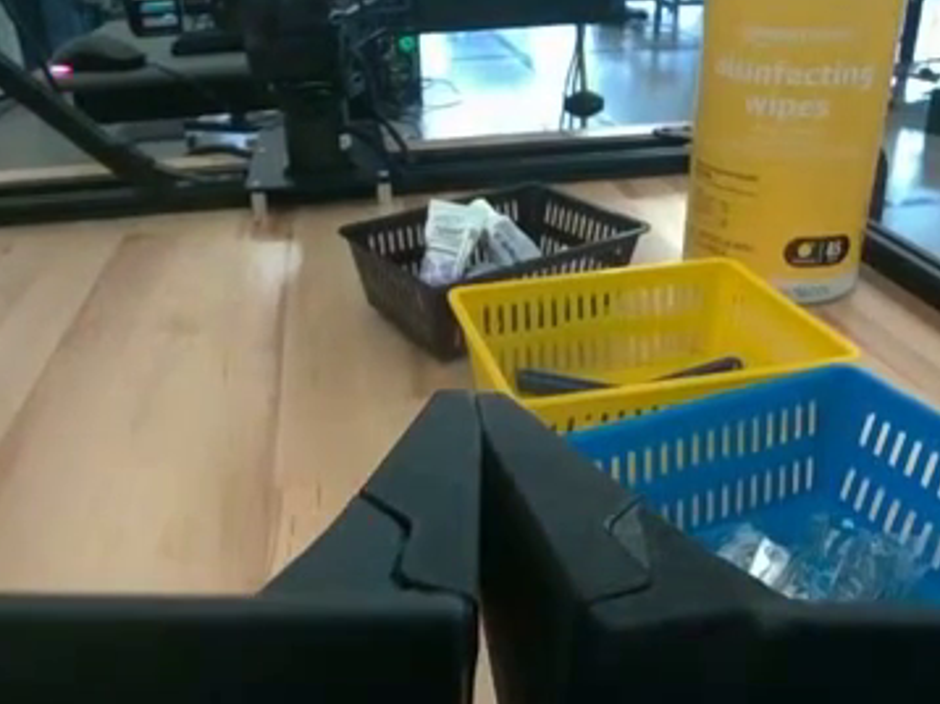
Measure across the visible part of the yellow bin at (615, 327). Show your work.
Physical size ~ 15.7 cm
Edge pixels: (473, 364), (823, 324)
Size in pixels = sqrt((823 - 473)**2 + (364 - 324)**2) = 352 px
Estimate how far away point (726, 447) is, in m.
0.332
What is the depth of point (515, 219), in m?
0.582
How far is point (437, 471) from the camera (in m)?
0.080
